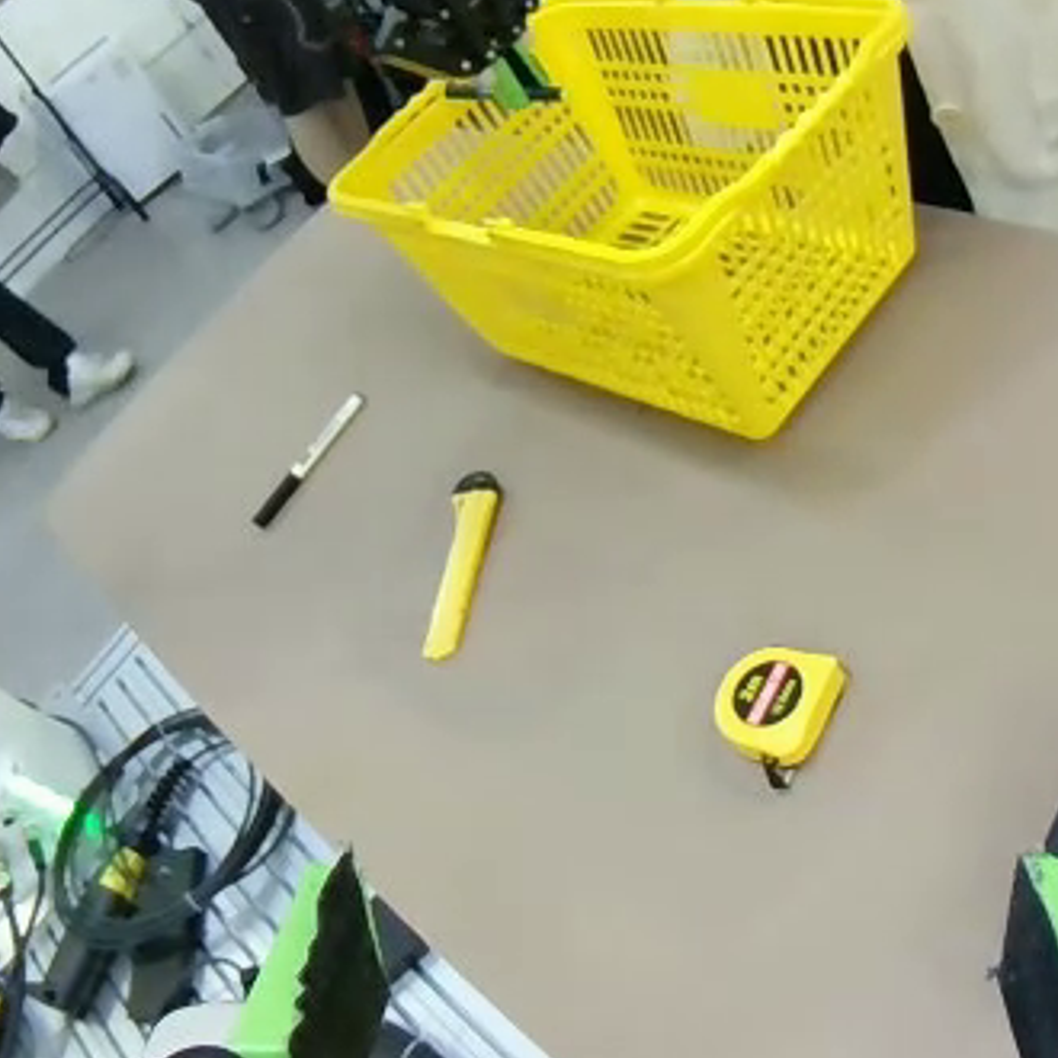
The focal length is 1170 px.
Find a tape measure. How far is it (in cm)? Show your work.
Position in the image: (774, 710)
Edge pixels: (747, 759), (800, 653)
Size in pixels = √((800 − 747)² + (759 − 653)²) = 119 px
True size ≈ 6.0 cm
Depth = focal length × true size / size in pixels = 1170 × 6.0 / 119 = 59.0 cm
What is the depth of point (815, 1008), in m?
0.523
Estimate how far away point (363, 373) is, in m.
1.073
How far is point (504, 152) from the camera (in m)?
0.843
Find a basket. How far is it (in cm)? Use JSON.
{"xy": [694, 126], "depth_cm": 82.8}
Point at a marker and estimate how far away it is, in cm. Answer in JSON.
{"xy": [302, 469], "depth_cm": 100.4}
